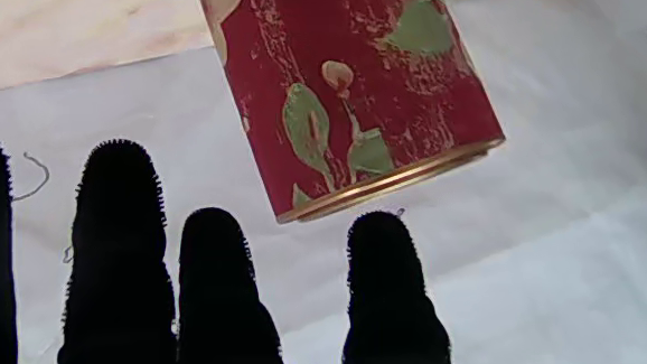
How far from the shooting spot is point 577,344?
1.925ft

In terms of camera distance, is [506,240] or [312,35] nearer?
[312,35]

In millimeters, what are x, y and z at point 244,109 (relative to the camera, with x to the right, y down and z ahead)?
(-32, -30, 246)

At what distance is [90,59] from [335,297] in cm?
25.9

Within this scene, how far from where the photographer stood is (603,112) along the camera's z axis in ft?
2.159

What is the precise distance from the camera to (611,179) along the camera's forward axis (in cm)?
64.3

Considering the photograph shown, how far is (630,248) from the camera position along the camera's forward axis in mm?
635

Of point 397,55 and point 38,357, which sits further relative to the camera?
point 38,357

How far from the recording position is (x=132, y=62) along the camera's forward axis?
17.94 inches

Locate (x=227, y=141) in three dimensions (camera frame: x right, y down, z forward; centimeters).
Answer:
(-7.9, -3.4, 49.9)

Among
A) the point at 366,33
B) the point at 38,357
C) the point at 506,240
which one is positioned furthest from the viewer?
the point at 506,240

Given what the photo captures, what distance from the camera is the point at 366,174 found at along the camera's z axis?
0.727ft

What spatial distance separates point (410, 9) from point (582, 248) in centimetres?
45.1

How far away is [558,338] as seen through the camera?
0.579 metres

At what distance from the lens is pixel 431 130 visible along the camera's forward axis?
0.737 ft

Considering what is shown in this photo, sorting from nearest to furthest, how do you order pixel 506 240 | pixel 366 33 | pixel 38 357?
pixel 366 33 < pixel 38 357 < pixel 506 240

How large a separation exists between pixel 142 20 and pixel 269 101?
0.660 feet

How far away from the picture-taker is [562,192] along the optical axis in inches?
24.52

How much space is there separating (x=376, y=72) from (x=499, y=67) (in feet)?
1.445

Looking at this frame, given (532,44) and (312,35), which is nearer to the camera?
(312,35)

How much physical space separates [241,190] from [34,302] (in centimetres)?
17.7

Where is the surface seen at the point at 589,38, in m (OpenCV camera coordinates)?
(0.270, -0.151, 0.676)

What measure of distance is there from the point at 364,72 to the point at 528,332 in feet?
1.349
